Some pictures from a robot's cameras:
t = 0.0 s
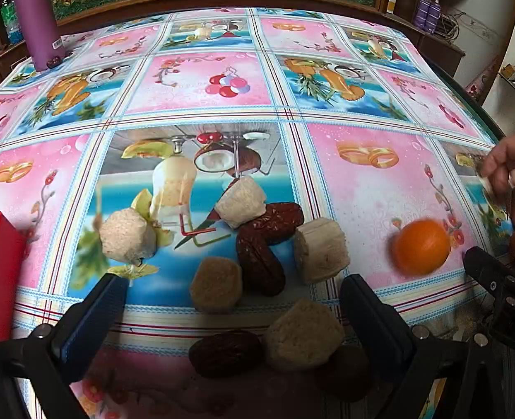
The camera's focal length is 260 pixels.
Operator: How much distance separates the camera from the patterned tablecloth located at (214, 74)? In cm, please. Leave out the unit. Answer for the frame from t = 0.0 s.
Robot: 22.1
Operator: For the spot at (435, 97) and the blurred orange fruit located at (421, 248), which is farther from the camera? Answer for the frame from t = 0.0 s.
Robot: spot at (435, 97)
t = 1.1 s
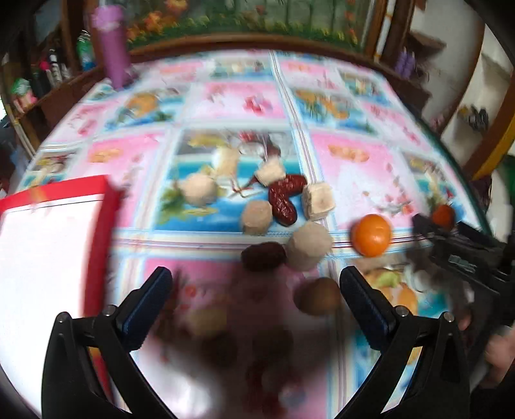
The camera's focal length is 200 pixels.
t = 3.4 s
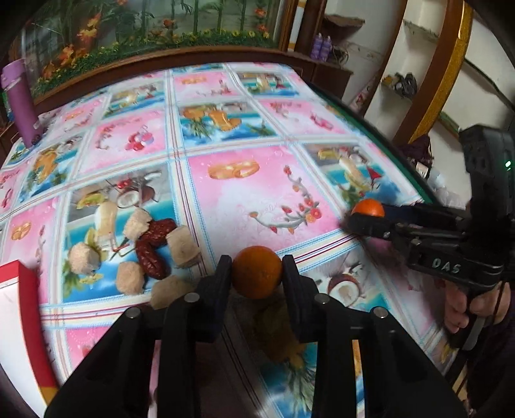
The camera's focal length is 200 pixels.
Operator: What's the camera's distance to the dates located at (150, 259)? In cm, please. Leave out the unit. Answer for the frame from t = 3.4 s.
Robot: 11.7
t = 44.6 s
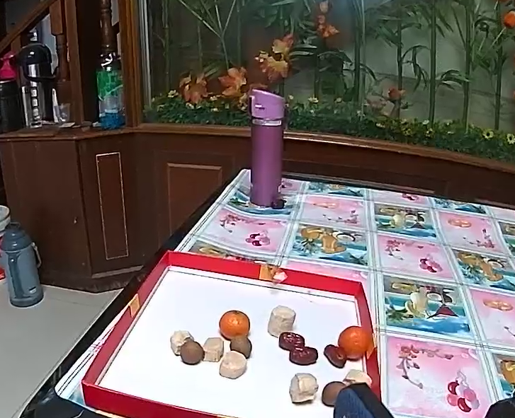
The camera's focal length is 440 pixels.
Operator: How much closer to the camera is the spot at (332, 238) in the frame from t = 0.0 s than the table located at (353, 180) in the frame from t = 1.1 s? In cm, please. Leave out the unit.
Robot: 7.7
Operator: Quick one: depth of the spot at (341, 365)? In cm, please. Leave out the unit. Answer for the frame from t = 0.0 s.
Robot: 8.0
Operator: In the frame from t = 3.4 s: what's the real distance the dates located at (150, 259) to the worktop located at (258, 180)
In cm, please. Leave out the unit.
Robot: 12.4
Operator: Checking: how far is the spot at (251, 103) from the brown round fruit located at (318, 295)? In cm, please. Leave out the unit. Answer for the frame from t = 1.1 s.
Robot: 24.2
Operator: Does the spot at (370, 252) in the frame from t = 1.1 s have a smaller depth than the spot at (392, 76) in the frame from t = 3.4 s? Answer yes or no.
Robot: Yes.
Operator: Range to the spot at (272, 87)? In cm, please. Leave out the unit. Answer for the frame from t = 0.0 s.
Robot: 21.1
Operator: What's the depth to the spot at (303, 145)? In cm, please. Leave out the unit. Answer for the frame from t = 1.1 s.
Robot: 19.7
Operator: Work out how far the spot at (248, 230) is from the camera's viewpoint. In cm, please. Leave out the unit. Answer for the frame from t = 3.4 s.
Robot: 16.0
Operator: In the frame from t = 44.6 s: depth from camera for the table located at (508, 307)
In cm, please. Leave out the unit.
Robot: 56.2
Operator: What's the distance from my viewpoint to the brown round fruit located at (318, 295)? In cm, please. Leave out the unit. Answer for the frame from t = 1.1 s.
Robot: 10.7
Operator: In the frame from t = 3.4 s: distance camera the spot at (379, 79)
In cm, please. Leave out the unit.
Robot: 83.0
